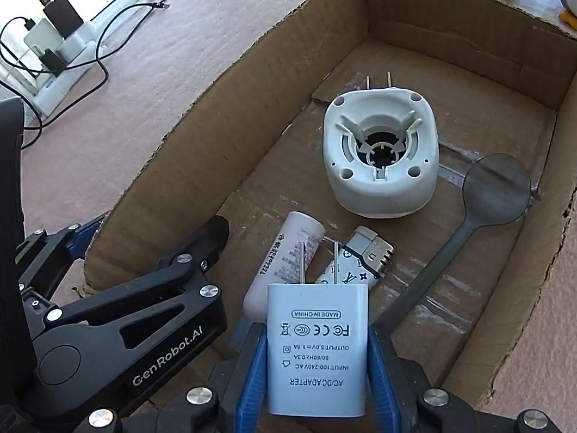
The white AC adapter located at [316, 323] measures 3.2 centimeters across.
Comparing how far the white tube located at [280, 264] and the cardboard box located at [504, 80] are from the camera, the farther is the cardboard box.
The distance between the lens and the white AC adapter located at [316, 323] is 10.5 centimeters.
